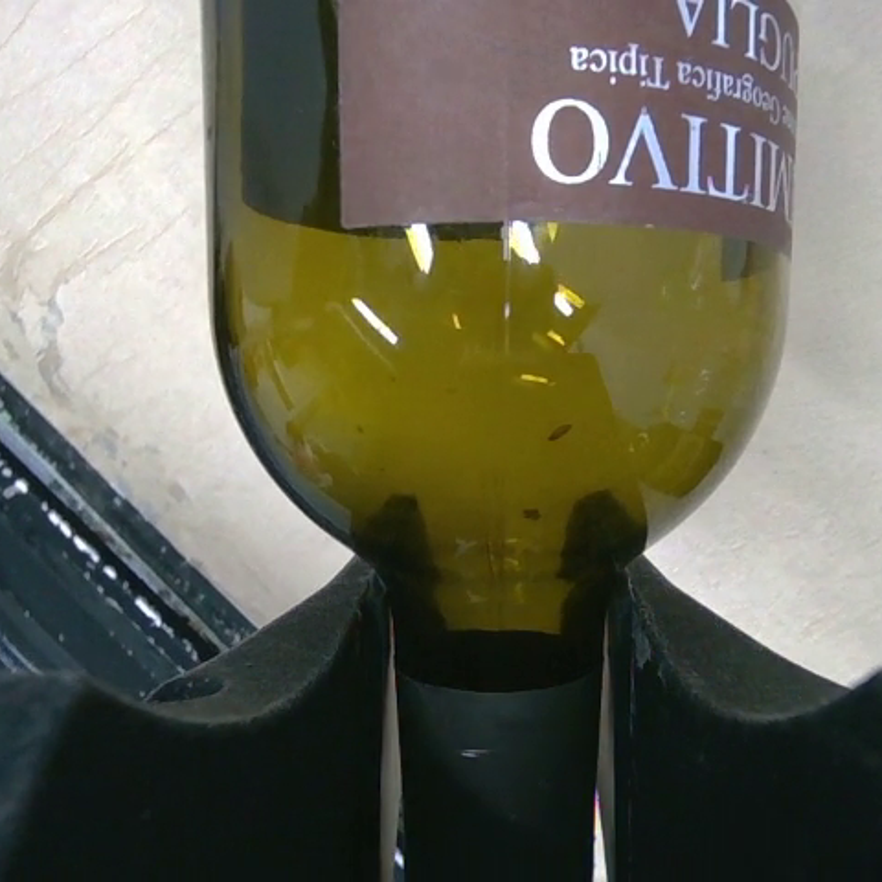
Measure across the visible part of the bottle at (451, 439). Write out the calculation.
Real size ≈ 7.2 cm
Edge pixels: (248, 439), (746, 439)
Size in pixels = 746 - 248 = 498 px
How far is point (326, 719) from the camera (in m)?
0.07
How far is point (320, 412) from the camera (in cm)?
10.2
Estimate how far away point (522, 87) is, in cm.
9.0
